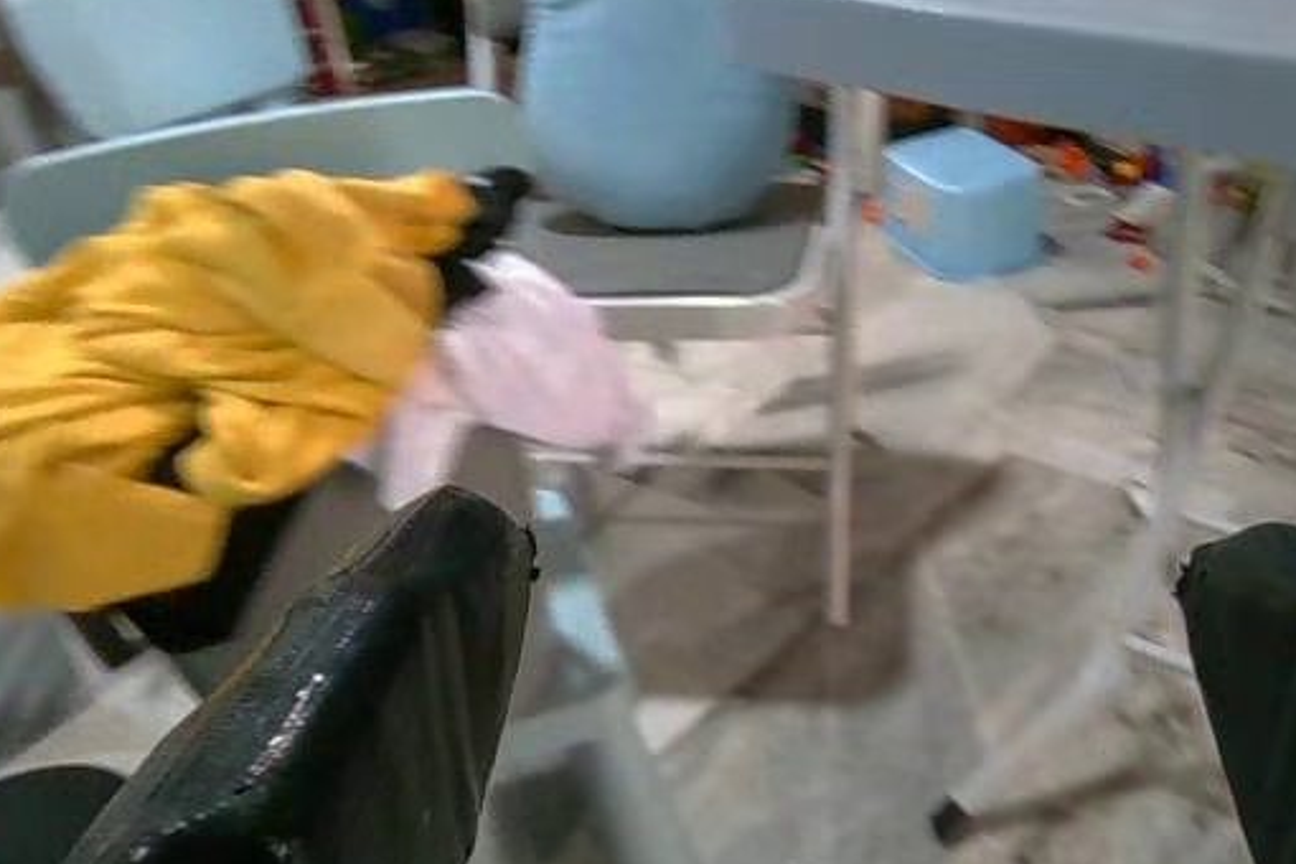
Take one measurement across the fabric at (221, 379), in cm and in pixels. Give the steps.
Physical span ≈ 17.9 cm
Opposite edges: (221, 186), (221, 552)
Apparent span = 552 − 186 = 366 px
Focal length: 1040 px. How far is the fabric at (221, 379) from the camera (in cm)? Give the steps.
Distance from the camera = focal length × physical span / apparent span = 1040 × 17.9 / 366 = 50.9 cm
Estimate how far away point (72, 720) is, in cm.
116.6
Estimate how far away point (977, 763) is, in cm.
104.9
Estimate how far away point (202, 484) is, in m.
0.487
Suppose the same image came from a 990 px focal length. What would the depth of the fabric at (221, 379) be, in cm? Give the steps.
Distance from the camera = focal length × physical span / apparent span = 990 × 17.9 / 366 = 48.4 cm
